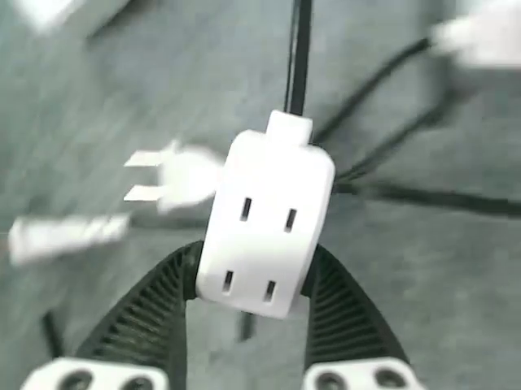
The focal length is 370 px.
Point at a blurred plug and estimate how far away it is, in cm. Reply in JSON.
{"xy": [175, 175], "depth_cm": 16.1}
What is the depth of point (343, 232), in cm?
14.6
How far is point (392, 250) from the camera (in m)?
0.14
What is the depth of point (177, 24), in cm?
15.4
